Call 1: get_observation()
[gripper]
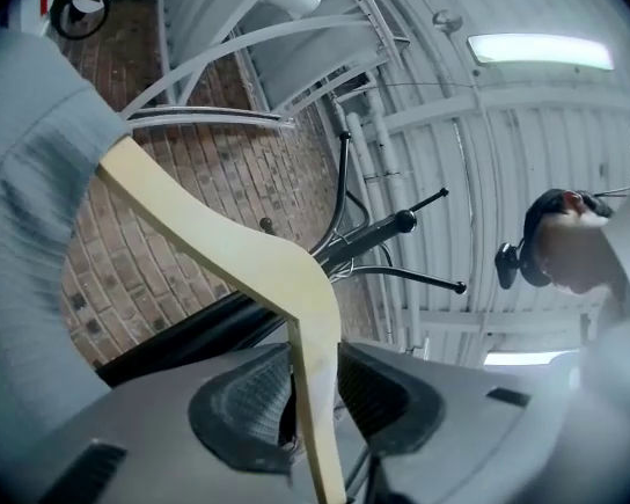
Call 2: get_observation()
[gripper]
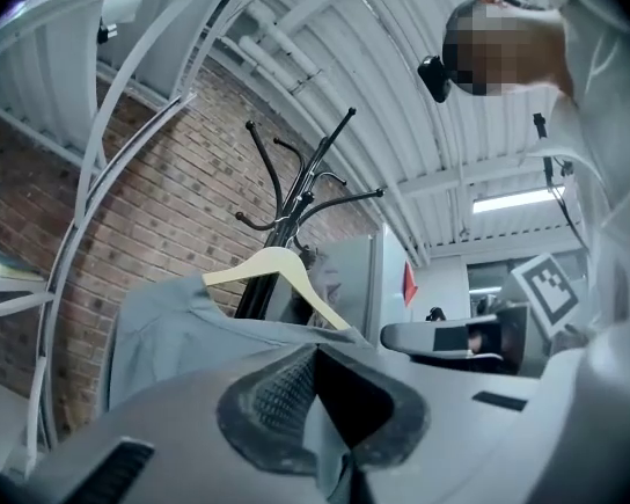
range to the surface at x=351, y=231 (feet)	6
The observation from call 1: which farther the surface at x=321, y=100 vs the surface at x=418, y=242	surface at x=418, y=242
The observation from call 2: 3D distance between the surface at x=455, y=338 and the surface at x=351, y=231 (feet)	5
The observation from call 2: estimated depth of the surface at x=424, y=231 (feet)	9
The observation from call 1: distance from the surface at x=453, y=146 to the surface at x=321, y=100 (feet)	4
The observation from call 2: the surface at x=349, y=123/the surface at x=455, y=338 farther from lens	surface at x=349, y=123
